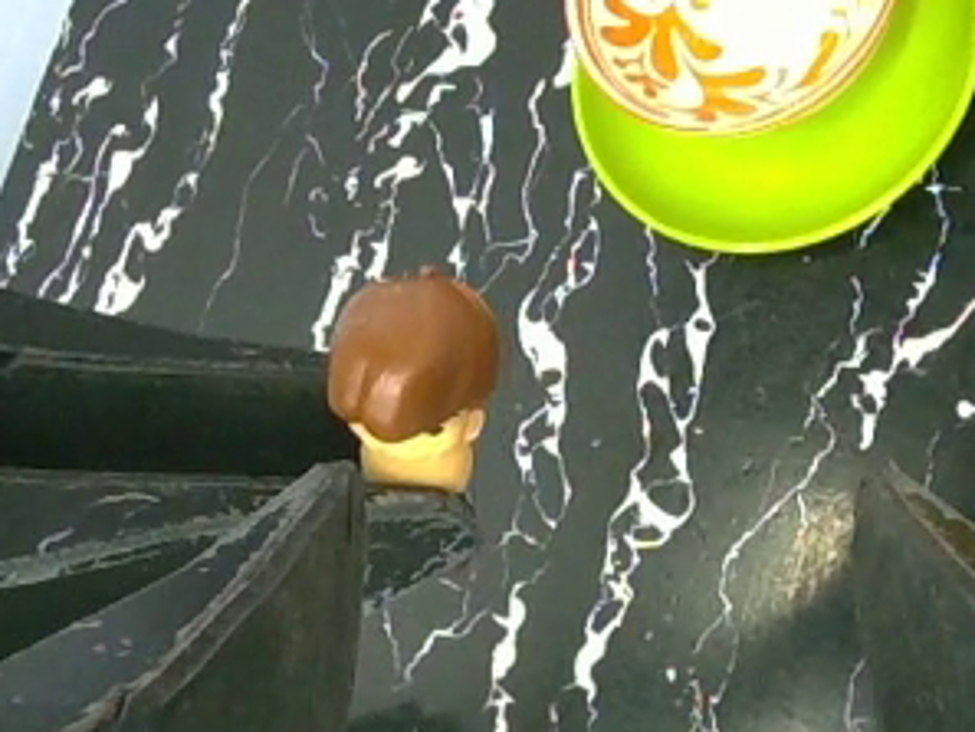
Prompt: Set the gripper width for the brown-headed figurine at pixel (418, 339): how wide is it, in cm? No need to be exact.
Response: 2 centimeters

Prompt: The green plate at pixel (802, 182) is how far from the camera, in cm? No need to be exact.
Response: 45 centimeters

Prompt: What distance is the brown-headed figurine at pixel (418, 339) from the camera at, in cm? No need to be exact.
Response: 17 centimeters

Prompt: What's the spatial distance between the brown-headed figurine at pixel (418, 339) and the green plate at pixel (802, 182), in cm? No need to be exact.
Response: 30 centimeters

